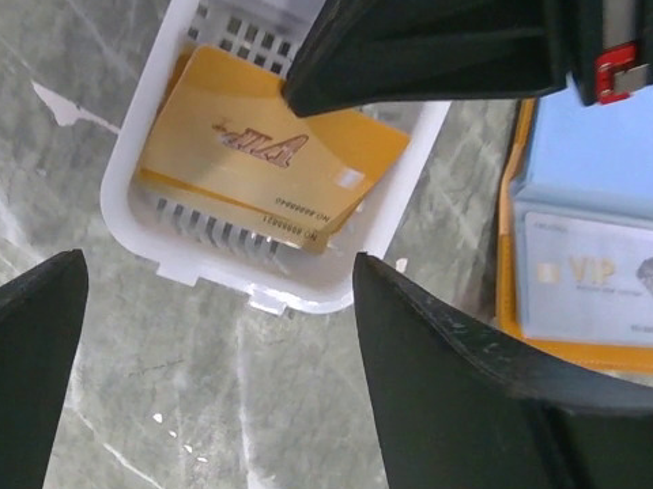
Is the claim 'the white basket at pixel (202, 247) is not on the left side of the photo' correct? No.
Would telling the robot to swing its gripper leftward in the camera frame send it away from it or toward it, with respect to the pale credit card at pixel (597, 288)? Away from it.
